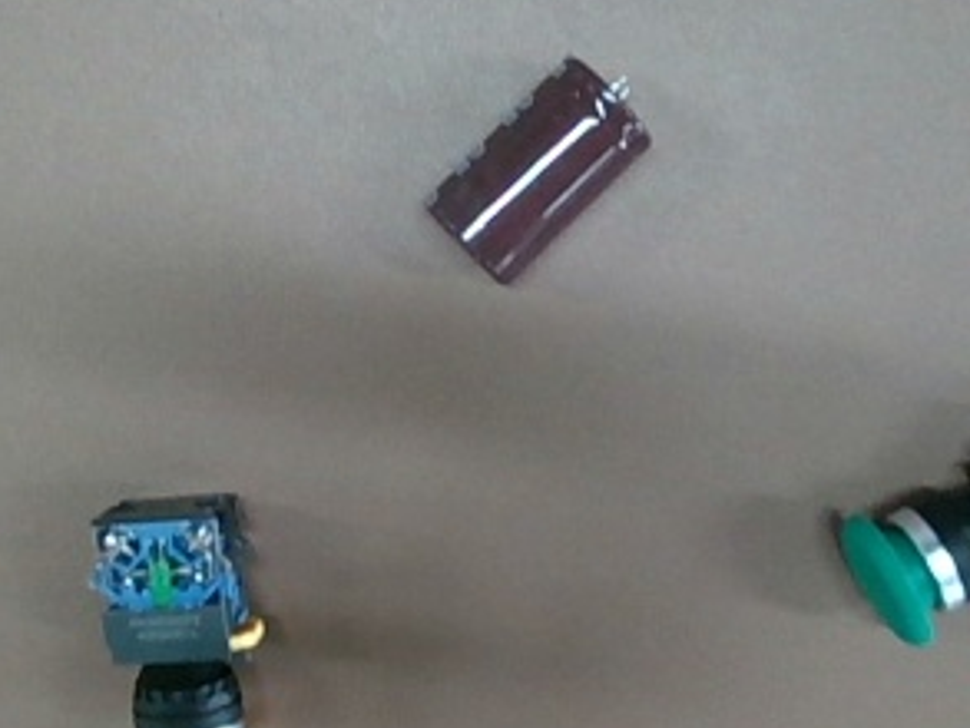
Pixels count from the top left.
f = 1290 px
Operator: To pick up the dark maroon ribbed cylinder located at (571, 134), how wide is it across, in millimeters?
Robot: 28
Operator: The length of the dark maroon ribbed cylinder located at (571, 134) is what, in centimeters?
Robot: 5.4
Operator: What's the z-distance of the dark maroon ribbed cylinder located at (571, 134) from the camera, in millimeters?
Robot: 305
